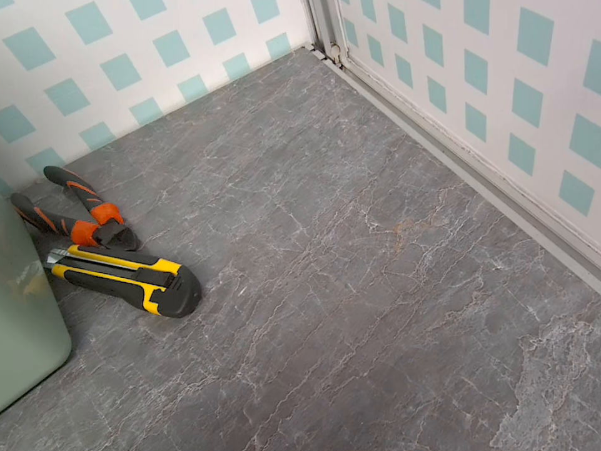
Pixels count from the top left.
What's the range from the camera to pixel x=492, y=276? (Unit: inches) 10.8
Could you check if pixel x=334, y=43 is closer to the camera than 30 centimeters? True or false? false
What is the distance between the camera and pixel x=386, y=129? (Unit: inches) 16.1
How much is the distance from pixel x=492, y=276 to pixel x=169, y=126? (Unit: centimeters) 39.1
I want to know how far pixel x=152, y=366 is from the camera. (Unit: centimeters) 31.5
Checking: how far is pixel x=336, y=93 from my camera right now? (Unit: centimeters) 47.1
